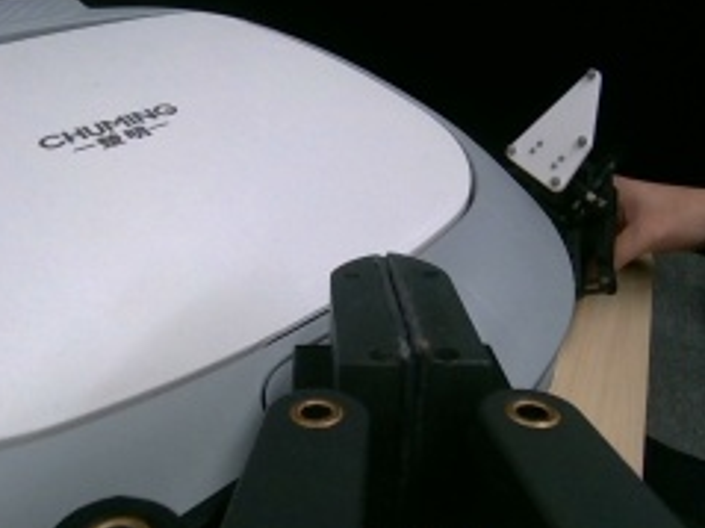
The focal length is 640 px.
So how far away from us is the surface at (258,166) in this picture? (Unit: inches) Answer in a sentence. The surface at (258,166) lies at roughly 6.5 in from the camera.
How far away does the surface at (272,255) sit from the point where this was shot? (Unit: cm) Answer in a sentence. The surface at (272,255) lies at roughly 13.1 cm from the camera.
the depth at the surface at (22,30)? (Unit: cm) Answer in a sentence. Looking through the camera, the surface at (22,30) is about 20.6 cm away.
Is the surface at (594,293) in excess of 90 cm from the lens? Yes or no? No
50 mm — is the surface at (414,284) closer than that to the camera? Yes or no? No
